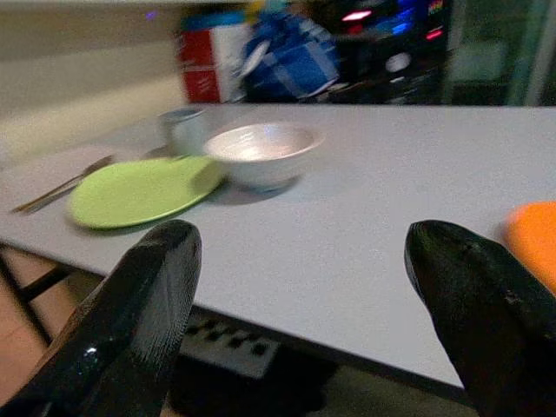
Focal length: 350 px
In camera coordinates, the spot at [111, 80] has a depth of 905 mm.
The spot at [246, 72] lies at roughly 1039 mm from the camera.
The spot at [195, 43] is at a depth of 1032 mm.
The spot at [111, 80] and the spot at [307, 344] are 892 mm apart.
The z-distance from the camera to the spot at [184, 75] is 1099 mm.
The offset in depth of the spot at [108, 190] relative to the spot at [307, 344] is 259 mm.
A straight line from the spot at [246, 72] to the spot at [195, 43] would be 170 mm long.
